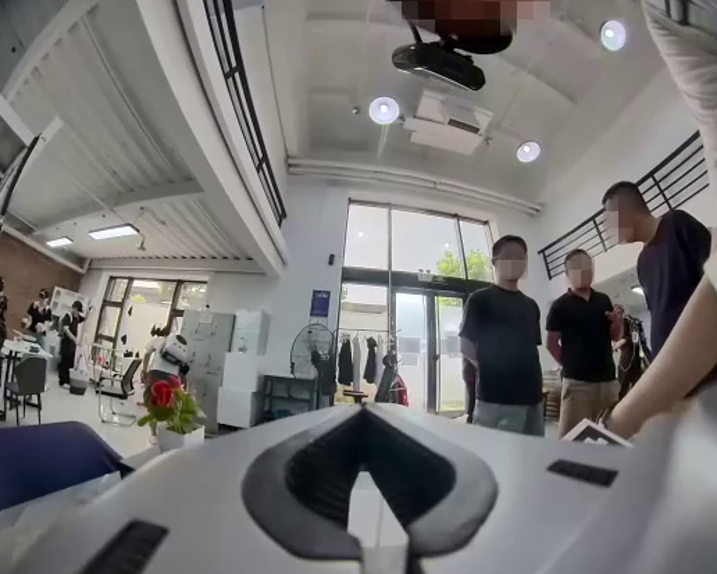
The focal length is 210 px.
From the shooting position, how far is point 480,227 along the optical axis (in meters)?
4.81

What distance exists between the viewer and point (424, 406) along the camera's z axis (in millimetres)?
3303

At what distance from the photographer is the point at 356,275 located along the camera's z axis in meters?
3.92

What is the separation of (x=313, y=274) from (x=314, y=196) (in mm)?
1810

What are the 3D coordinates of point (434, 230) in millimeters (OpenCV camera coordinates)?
(1723, -1321, 4596)

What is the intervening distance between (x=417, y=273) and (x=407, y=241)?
0.76 metres

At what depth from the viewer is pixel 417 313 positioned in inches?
153.18

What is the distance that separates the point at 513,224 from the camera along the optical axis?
14.753ft

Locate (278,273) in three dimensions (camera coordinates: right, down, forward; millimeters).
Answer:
(-1359, -247, 3455)

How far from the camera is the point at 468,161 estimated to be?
4.40m

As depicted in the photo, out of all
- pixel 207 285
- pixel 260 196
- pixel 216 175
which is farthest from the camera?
pixel 207 285

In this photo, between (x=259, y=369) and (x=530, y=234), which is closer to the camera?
(x=259, y=369)

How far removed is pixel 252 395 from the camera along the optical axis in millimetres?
2530

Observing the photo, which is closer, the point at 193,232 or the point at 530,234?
the point at 193,232

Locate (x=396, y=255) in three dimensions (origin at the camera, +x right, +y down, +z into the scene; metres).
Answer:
(0.775, -0.657, 4.223)

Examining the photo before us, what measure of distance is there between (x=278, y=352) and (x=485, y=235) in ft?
17.33

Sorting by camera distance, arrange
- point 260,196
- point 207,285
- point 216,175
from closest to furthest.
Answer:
point 216,175, point 260,196, point 207,285

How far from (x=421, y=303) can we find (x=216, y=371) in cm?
374.1

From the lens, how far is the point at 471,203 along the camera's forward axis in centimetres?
452.2

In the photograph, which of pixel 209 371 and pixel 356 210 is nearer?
pixel 209 371

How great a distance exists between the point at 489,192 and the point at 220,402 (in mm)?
6562

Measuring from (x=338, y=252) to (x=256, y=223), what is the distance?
1.69m

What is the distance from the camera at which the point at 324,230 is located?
4.03 m
